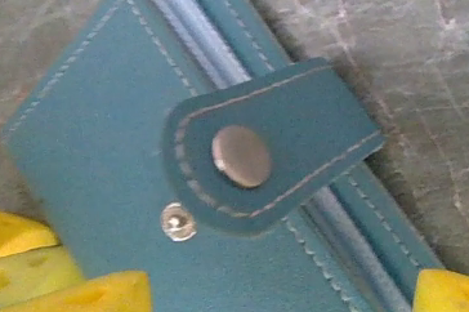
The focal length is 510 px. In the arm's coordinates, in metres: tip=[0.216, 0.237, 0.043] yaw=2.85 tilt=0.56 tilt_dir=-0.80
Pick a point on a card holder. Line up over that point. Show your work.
Card holder: pixel (284, 294)
Where the gripper would land: (310, 264)
Gap right in the picture ≈ -0.006 m
Gap up in the picture ≈ -0.008 m
Picture right, in the arm's axes = (cos(yaw), sin(yaw)) = (cos(2.85), sin(2.85)) = (-0.958, 0.287)
Picture up, in the arm's axes = (-sin(yaw), cos(yaw)) = (-0.287, -0.958)
Move = gap right × picture right + gap up × picture up = -0.006 × (-0.958, 0.287) + (-0.008) × (-0.287, -0.958) = (0.008, 0.006) m
Target = tip + move = (0.216, 0.237) + (0.008, 0.006) = (0.224, 0.243) m
Distance to move = √(0.008² + 0.006²) = 0.010 m
Lined up to begin with (within 0.02 m)? 0.010 < 0.02, so yes
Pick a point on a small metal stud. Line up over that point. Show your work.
Small metal stud: pixel (178, 223)
Where the gripper would land: (310, 264)
Gap right in the picture ≈ -0.032 m
Gap up in the picture ≈ 0.003 m
Picture right, in the arm's axes = (cos(yaw), sin(yaw)) = (cos(2.85), sin(2.85)) = (-0.958, 0.287)
Picture up, in the arm's axes = (-sin(yaw), cos(yaw)) = (-0.287, -0.958)
Move = gap right × picture right + gap up × picture up = -0.032 × (-0.958, 0.287) + 0.003 × (-0.287, -0.958) = (0.030, -0.012) m
Target = tip + move = (0.216, 0.237) + (0.030, -0.012) = (0.246, 0.225) m
Distance to move = √(0.030² + (-0.012)²) = 0.032 m
Lined up to begin with (within 0.02 m)? 0.032 ≥ 0.02, so no
